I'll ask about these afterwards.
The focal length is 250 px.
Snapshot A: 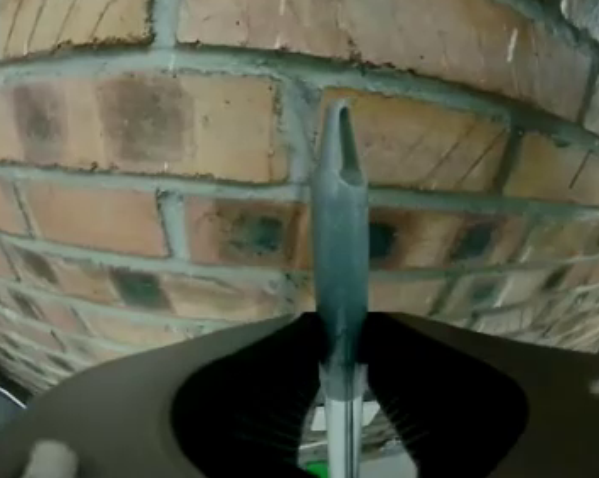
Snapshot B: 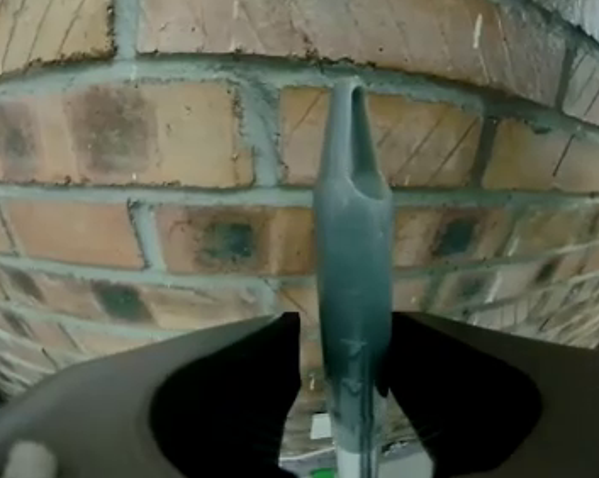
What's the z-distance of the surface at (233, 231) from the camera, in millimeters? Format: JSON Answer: {"estimate_mm": 141}
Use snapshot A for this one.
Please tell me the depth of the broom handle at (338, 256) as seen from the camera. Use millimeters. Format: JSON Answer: {"estimate_mm": 82}
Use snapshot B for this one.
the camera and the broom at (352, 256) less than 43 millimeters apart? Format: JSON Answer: {"estimate": false}
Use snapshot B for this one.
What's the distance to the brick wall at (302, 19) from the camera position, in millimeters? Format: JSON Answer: {"estimate_mm": 81}
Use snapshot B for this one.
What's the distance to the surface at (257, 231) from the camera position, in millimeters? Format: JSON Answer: {"estimate_mm": 142}
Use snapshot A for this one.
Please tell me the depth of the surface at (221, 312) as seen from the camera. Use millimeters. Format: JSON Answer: {"estimate_mm": 191}
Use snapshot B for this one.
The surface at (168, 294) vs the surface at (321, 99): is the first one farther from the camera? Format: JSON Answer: {"estimate": true}
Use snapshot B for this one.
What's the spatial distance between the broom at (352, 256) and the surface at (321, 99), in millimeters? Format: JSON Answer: {"estimate_mm": 73}
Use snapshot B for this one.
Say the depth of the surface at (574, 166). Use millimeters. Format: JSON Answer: {"estimate_mm": 129}
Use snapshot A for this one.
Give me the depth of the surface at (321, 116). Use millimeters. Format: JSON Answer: {"estimate_mm": 105}
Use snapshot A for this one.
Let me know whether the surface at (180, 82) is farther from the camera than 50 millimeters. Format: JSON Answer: {"estimate": true}
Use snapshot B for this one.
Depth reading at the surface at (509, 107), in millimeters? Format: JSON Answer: {"estimate_mm": 103}
